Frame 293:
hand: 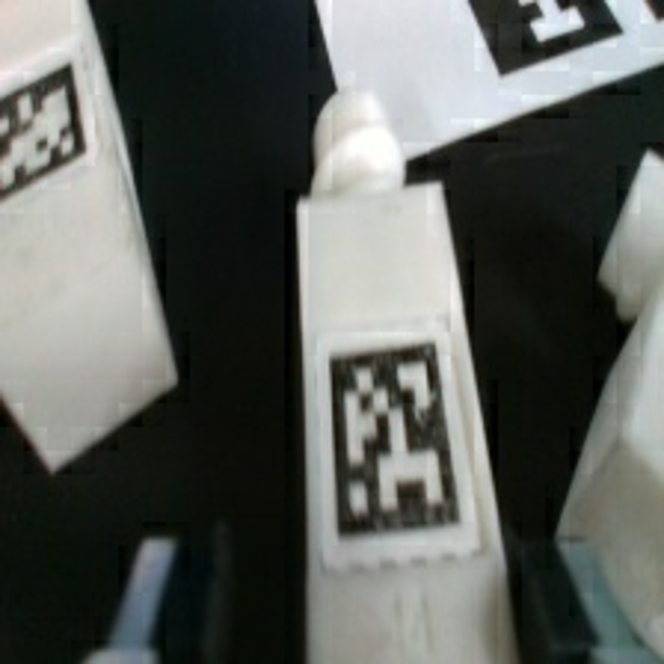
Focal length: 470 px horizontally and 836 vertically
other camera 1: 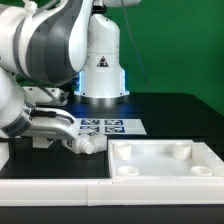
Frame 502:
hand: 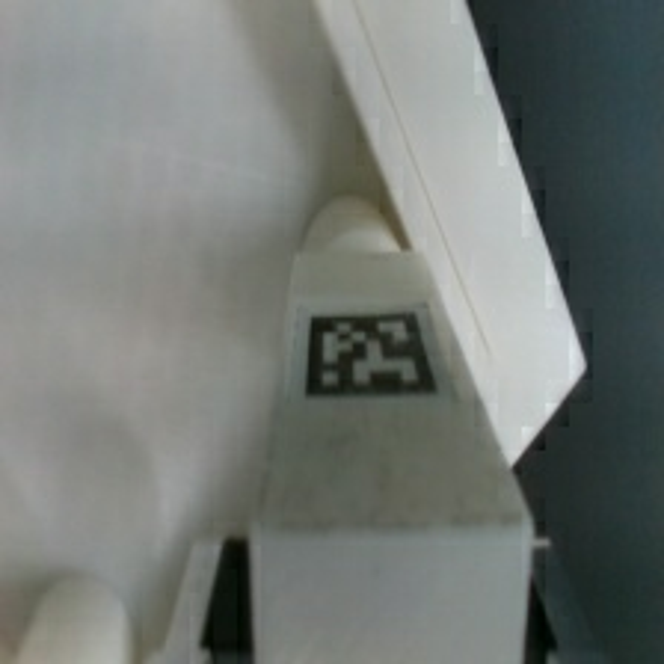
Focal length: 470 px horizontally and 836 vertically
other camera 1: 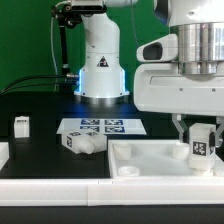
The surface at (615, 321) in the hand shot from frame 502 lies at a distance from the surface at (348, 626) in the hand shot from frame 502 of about fourteen centimetres.
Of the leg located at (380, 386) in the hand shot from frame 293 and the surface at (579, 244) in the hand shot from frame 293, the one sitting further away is the surface at (579, 244) in the hand shot from frame 293.
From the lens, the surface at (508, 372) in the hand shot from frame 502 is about thirteen centimetres away.
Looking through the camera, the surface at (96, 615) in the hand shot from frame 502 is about fifteen centimetres away.
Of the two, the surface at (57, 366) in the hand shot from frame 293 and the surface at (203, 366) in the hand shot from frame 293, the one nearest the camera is the surface at (57, 366) in the hand shot from frame 293.
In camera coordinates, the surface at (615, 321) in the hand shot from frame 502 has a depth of sixteen centimetres.
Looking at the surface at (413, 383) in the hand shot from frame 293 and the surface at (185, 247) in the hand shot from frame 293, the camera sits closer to the surface at (413, 383) in the hand shot from frame 293.
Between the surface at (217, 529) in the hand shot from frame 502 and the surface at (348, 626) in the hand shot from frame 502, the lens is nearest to the surface at (348, 626) in the hand shot from frame 502.
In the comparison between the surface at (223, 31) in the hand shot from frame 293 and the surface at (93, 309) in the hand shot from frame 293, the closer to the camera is the surface at (93, 309) in the hand shot from frame 293.
